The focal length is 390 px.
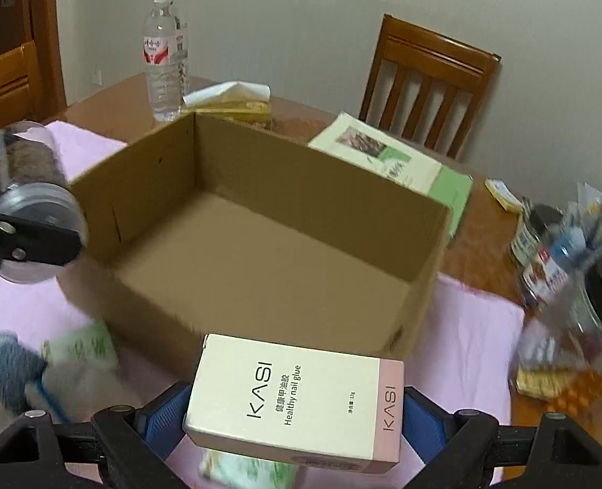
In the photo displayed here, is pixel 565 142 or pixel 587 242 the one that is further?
pixel 565 142

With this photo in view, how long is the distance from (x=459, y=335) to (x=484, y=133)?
1009 millimetres

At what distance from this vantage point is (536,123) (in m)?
0.996

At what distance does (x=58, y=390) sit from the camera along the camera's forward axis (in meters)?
0.229

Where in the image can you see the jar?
[33,185]

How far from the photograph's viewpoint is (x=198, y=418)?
105 millimetres

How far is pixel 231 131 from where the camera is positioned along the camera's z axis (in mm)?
395

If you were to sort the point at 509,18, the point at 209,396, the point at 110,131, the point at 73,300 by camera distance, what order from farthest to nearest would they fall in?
the point at 509,18 → the point at 110,131 → the point at 73,300 → the point at 209,396

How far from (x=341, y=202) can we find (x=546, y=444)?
0.328 meters

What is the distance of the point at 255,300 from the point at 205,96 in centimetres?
32.8

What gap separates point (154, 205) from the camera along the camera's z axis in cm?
40.7

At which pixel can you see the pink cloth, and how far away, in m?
(475,328), 0.374 m

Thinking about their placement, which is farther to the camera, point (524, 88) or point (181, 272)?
point (524, 88)

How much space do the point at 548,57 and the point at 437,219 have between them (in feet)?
3.190

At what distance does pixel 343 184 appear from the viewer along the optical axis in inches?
14.60

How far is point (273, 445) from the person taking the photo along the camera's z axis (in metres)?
0.101

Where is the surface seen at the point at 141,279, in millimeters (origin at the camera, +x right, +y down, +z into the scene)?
(-153, 30, 357)

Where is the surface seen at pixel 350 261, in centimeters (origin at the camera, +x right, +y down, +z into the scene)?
(5.0, 1.7, 40.1)

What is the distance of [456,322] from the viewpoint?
0.378 m
